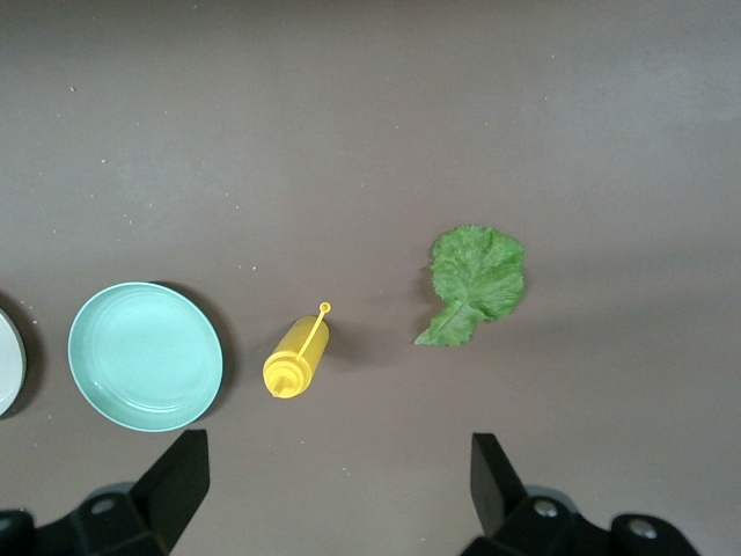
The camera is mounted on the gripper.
the yellow bottle distance (gripper tips):
27 cm
the floppy lettuce left-right relation to gripper:
right
wrist cam up-down from the gripper's centerline to the floppy lettuce:
4 cm up
